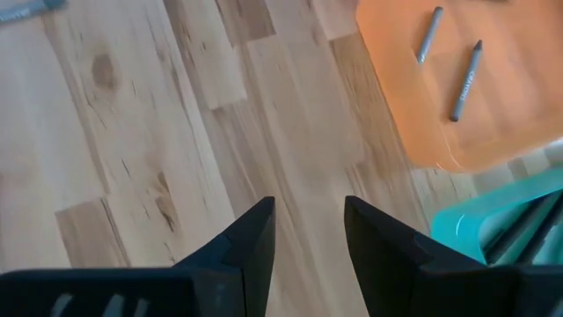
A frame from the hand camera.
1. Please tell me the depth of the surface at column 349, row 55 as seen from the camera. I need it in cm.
27.2 cm
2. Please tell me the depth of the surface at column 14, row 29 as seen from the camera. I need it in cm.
23.3 cm
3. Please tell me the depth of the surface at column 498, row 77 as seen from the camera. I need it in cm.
28.8 cm
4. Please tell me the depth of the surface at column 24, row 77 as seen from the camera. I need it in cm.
23.0 cm
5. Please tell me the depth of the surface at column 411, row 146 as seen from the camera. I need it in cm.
26.7 cm
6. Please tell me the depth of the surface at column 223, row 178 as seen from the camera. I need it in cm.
24.4 cm
